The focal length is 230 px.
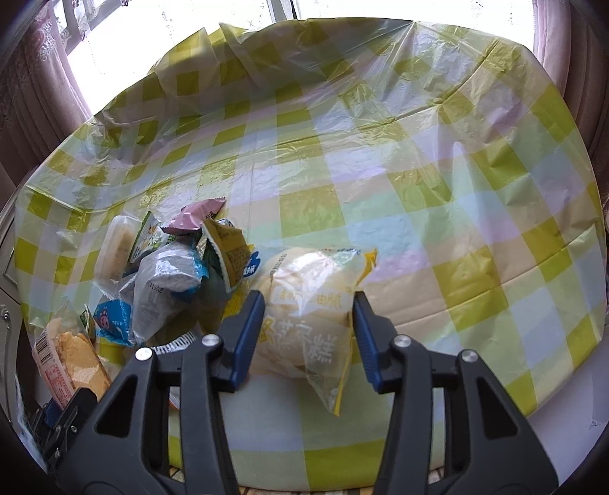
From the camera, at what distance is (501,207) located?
0.564ft

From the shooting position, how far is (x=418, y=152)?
0.234 meters

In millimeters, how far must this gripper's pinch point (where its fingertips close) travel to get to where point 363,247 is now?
74

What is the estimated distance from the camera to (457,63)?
0.708ft

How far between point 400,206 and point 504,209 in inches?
4.54

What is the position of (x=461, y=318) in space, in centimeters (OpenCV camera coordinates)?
(10.7, 5.6, 13.1)

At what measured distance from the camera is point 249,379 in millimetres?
135

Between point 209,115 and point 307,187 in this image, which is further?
point 209,115

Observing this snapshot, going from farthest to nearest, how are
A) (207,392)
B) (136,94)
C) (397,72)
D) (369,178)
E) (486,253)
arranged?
1. (136,94)
2. (397,72)
3. (369,178)
4. (486,253)
5. (207,392)

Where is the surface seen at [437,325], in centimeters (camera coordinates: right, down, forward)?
(8.8, 6.0, 13.3)

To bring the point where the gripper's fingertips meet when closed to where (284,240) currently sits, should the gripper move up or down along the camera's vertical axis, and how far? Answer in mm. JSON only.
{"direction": "up", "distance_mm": 34}

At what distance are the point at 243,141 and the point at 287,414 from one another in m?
0.345

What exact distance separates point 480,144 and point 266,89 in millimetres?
414

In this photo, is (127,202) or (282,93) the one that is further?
(282,93)

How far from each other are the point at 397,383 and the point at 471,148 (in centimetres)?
27.1

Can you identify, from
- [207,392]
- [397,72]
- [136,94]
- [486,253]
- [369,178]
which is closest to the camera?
[207,392]

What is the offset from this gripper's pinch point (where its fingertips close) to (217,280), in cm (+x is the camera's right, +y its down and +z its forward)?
(-7.8, 0.0, 5.8)

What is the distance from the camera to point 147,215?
0.656ft

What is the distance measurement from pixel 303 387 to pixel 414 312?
9.0 centimetres

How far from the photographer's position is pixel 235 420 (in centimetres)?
11.7

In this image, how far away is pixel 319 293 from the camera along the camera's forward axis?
10.1 centimetres

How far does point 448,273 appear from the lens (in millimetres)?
153

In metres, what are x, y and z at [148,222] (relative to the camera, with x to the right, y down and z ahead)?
(-0.163, -0.015, 0.200)

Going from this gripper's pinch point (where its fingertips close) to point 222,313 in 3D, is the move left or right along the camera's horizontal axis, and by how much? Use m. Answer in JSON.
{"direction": "left", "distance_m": 0.067}

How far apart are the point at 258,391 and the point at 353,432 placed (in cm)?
6.8

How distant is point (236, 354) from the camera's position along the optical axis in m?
0.073
